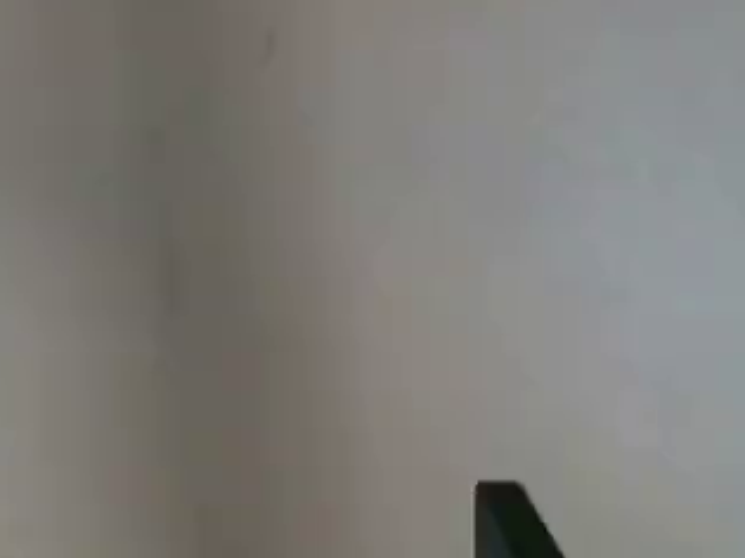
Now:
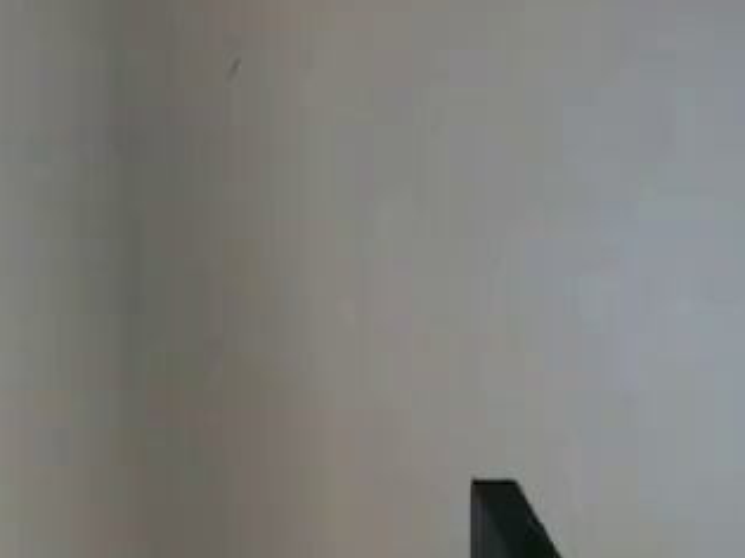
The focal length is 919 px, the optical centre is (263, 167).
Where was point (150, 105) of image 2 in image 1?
[180, 87]
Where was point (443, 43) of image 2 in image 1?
[476, 9]
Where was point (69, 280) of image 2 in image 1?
[106, 270]
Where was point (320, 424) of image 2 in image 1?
[367, 401]
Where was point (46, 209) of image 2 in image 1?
[79, 199]
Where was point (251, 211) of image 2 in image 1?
[289, 190]
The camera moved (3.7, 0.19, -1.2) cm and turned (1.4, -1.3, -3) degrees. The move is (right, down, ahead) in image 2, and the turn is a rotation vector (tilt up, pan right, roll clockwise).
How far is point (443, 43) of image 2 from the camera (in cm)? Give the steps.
Same point in image 1: (476, 9)
Lens distortion: small
Corrected for the turn = (476, 9) rotated by (-1.4, 1.3, 3) degrees = (505, 43)
Parallax in x = 505 - 443 = 62 px
Pixels from centre = 505 - 263 = 242 px
Depth = (focal length · move right - pixels from centre · move ahead) / parallax = (919 · 3.7 - 242 · (-1.2)) / 62 = (3400.3 - (-290.4)) / 62 = 3690.7 / 62 = 59.5 cm
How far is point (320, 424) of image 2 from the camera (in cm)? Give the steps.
Same point in image 1: (367, 401)
Lens distortion: small
Corrected for the turn = (367, 401) rotated by (-1.4, 1.3, 3) degrees = (376, 431)
Parallax in x = 376 - 320 = 56 px
Pixels from centre = 376 - 263 = 113 px
Depth = (focal length · move right - pixels from centre · move ahead) / parallax = (919 · 3.7 - 113 · (-1.2)) / 56 = (3400.3 - (-135.6)) / 56 = 3535.9 / 56 = 63.1 cm
